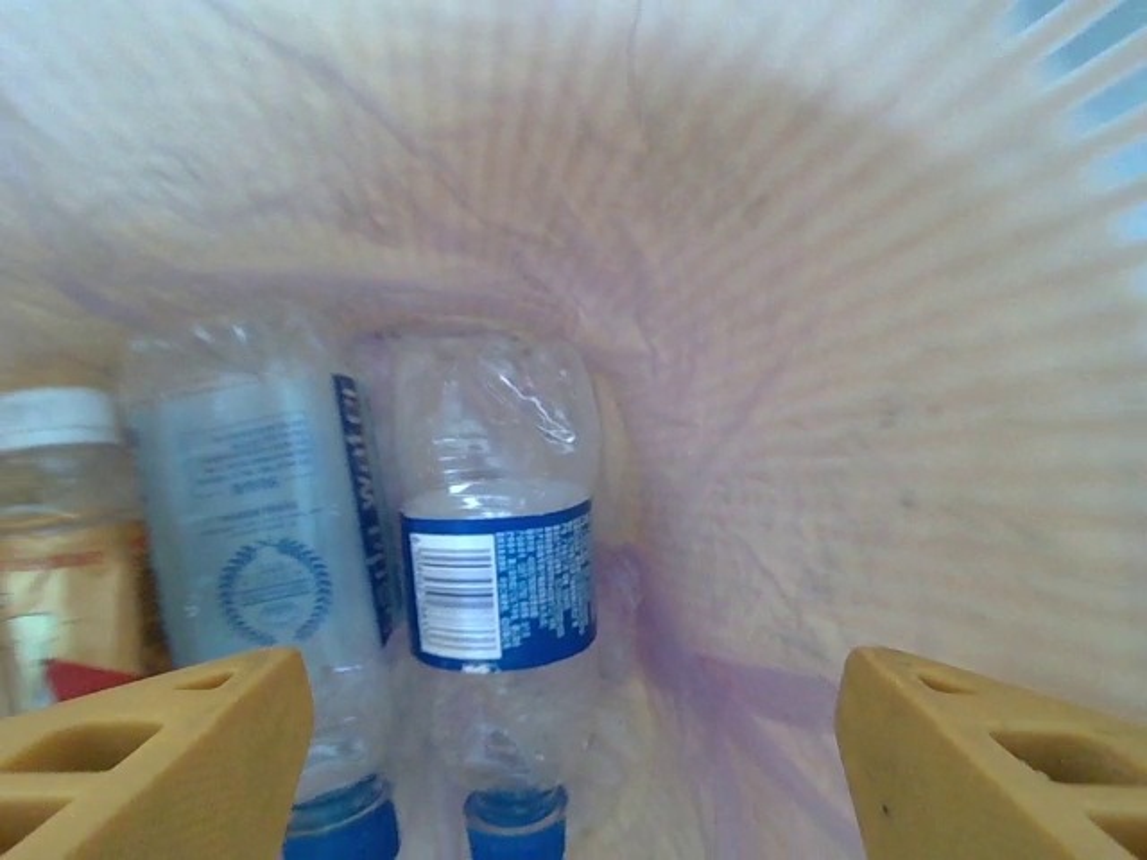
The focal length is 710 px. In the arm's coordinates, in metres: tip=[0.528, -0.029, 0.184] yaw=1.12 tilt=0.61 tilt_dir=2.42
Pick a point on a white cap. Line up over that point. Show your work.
White cap: pixel (38, 416)
Going straight down, the gripper lands at: (514, 597)
Error right in the picture ≈ -0.127 m
Error up in the picture ≈ 0.046 m
Picture right, in the arm's axes = (cos(yaw), sin(yaw)) = (cos(1.12), sin(1.12)) = (0.436, 0.900)
Picture up, in the arm's axes = (-sin(yaw), cos(yaw)) = (-0.900, 0.436)
Move = error right × picture right + error up × picture up = -0.127 × (0.436, 0.900) + 0.046 × (-0.900, 0.436) = (-0.097, -0.094) m
New position = tip + move = (0.528, -0.029) + (-0.097, -0.094) = (0.431, -0.123) m
Distance to move = √((-0.097)² + (-0.094)²) = 0.135 m
Lined up before the move (within 0.02 m)? 0.135 ≥ 0.02, so no
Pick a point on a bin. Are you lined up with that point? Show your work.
Bin: pixel (830, 233)
Going straight down, the gripper lands at: (514, 597)
Error right in the picture ≈ 0.035 m
Error up in the picture ≈ 0.060 m
Picture right, in the arm's axes = (cos(yaw), sin(yaw)) = (cos(1.12), sin(1.12)) = (0.436, 0.900)
Picture up, in the arm's axes = (-sin(yaw), cos(yaw)) = (-0.900, 0.436)
Move = error right × picture right + error up × picture up = 0.035 × (0.436, 0.900) + 0.060 × (-0.900, 0.436) = (-0.039, 0.058) m
New position = tip + move = (0.528, -0.029) + (-0.039, 0.058) = (0.489, 0.029) m
Distance to move = √((-0.039)² + 0.058²) = 0.070 m
Lined up (within 0.02 m)? 0.070 ≥ 0.02, so no
